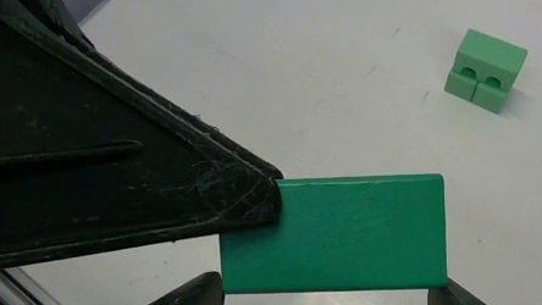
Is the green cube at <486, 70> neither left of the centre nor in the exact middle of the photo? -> yes
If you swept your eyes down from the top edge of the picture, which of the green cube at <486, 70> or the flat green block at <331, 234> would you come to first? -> the green cube
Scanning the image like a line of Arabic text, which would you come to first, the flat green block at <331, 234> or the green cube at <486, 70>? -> the green cube
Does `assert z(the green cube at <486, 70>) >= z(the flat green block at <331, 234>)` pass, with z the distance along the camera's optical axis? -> yes
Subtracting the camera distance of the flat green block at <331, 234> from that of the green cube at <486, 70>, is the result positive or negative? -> positive
